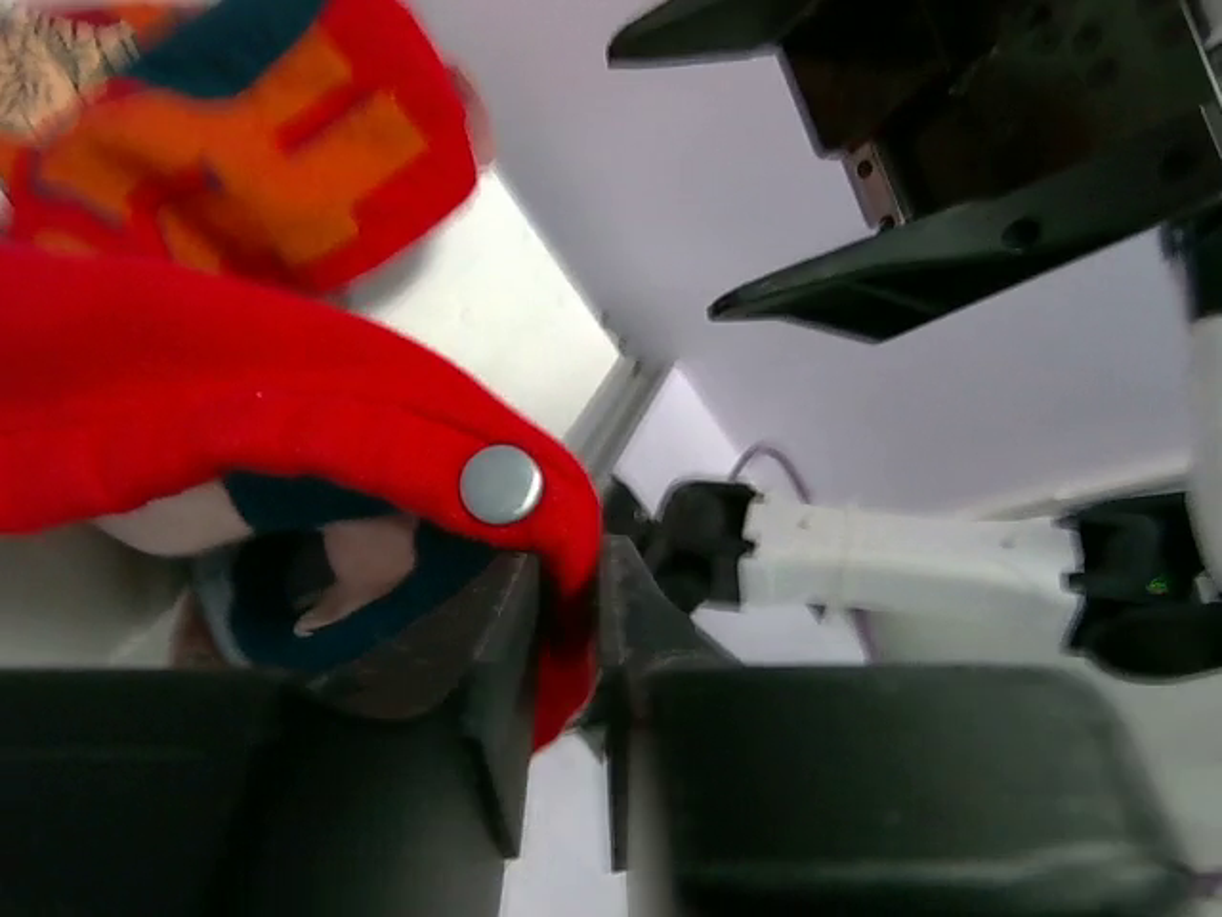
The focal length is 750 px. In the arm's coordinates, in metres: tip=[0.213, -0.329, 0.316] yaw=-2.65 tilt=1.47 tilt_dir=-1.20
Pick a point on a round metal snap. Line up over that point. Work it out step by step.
Round metal snap: pixel (501, 484)
Going straight down, the gripper lands at: (95, 728)
Error right in the image: about -0.024 m, ignoring height (the point only appears right of the landing spot because of the viewpoint)
Error up in the image: about 0.002 m
Image right, in the arm's axes = (cos(yaw), sin(yaw)) = (cos(-2.65), sin(-2.65)) = (-0.882, -0.472)
Image up, in the arm's axes = (-sin(yaw), cos(yaw)) = (0.472, -0.882)
Move = error right * image right + error up * image up = -0.024 * (-0.882, -0.472) + 0.002 * (0.472, -0.882) = (0.022, 0.010) m
Goal = tip + move = (0.213, -0.329) + (0.022, 0.010) = (0.235, -0.319) m
Length of the move = sqrt(0.022^2 + 0.010^2) = 0.024 m
Lined up to begin with (within 0.02 m)? 0.024 >= 0.02, so no
